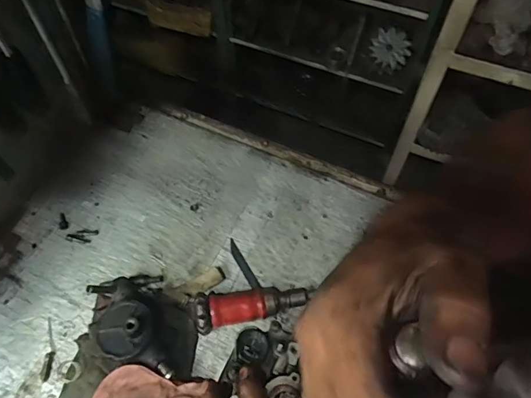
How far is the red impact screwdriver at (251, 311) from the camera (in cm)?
57.2
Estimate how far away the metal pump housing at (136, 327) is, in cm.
55.4
